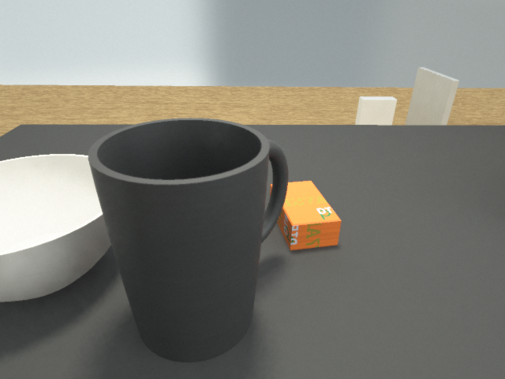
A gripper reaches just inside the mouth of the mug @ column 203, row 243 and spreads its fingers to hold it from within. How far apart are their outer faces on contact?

approximately 7.0 cm

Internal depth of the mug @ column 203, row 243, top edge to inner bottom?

approximately 9.8 cm

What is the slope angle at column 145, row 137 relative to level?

approximately 89°

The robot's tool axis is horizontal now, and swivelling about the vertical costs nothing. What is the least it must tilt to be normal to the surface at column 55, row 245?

approximately 3°

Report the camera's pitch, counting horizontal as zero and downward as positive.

approximately 28°

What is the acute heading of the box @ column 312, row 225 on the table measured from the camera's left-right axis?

approximately 79°

